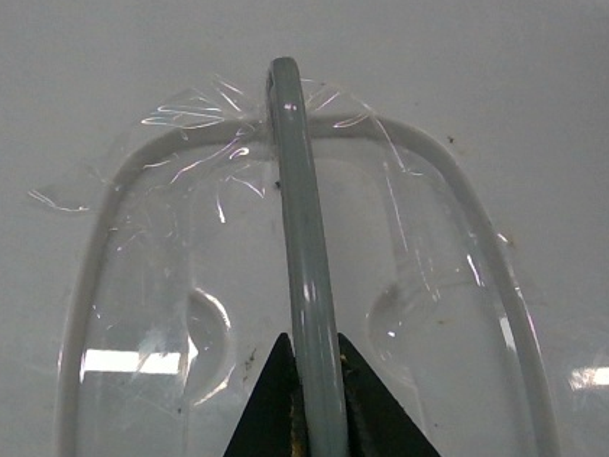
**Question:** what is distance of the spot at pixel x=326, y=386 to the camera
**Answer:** About 0.080 m.

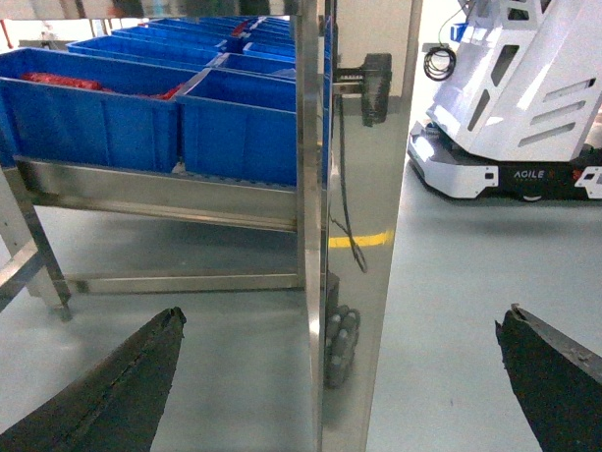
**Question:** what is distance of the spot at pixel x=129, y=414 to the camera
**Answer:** About 0.078 m.

